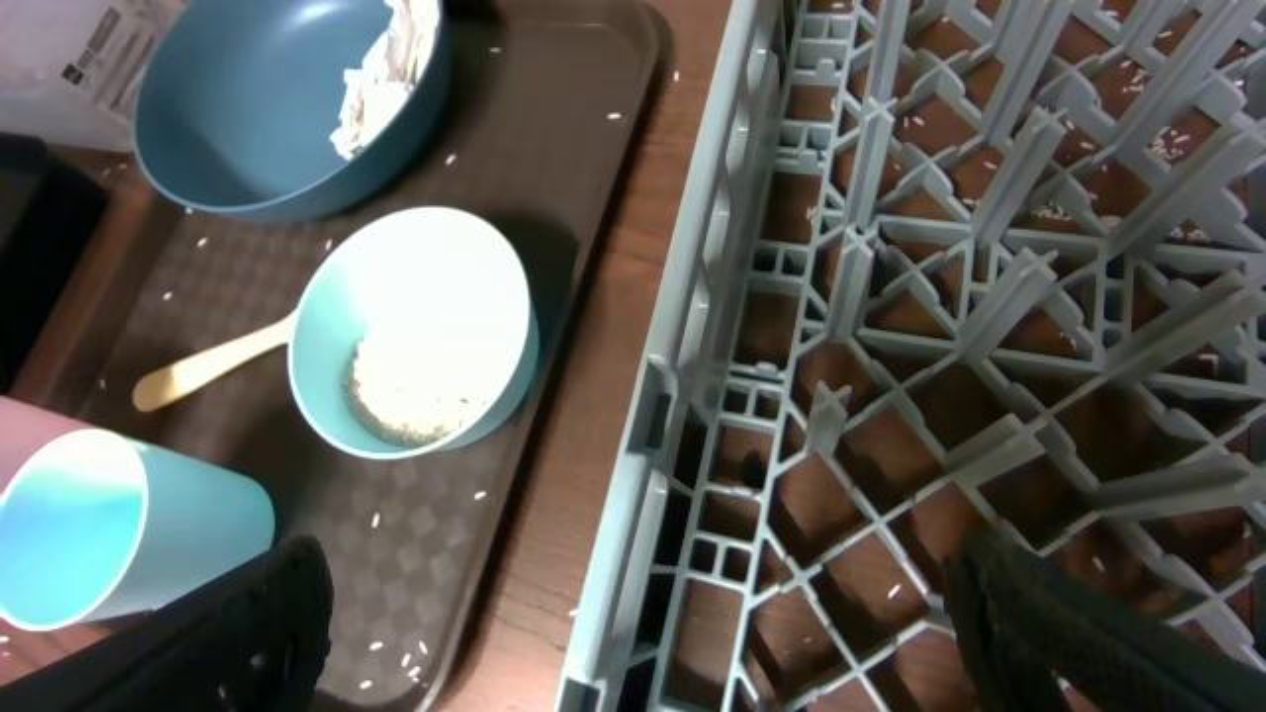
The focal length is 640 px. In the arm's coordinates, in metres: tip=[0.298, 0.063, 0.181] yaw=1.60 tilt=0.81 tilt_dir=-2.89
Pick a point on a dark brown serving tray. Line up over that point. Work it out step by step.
Dark brown serving tray: at (186, 277)
Spot straight below the gripper: (729, 591)
Offset right in the image ≈ -0.323 m
Offset up in the image ≈ 0.178 m
Image right, in the arm's axes = (cos(yaw), sin(yaw)) = (cos(1.60), sin(1.60)) = (-0.029, 1.000)
Image up, in the arm's axes = (-sin(yaw), cos(yaw)) = (-1.000, -0.029)
Move = offset right * image right + offset up * image up = -0.323 * (-0.029, 1.000) + 0.178 * (-1.000, -0.029) = (-0.169, -0.328) m
New position = tip + move = (0.298, 0.063) + (-0.169, -0.328) = (0.129, -0.265) m
Length of the move = sqrt((-0.169)^2 + (-0.328)^2) = 0.369 m
Lined up already (within 0.02 m)? 0.369 >= 0.02, so no
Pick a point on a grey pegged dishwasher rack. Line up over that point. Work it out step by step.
Grey pegged dishwasher rack: at (1136, 279)
Spot straight below the gripper: (729, 591)
Offset right in the image ≈ 0.172 m
Offset up in the image ≈ 0.120 m
Image right, in the arm's axes = (cos(yaw), sin(yaw)) = (cos(1.60), sin(1.60)) = (-0.029, 1.000)
Image up, in the arm's axes = (-sin(yaw), cos(yaw)) = (-1.000, -0.029)
Move = offset right * image right + offset up * image up = 0.172 * (-0.029, 1.000) + 0.120 * (-1.000, -0.029) = (-0.125, 0.169) m
New position = tip + move = (0.298, 0.063) + (-0.125, 0.169) = (0.173, 0.232) m
Length of the move = sqrt((-0.125)^2 + 0.169^2) = 0.210 m
Lined up already (within 0.02 m)? 0.210 >= 0.02, so no
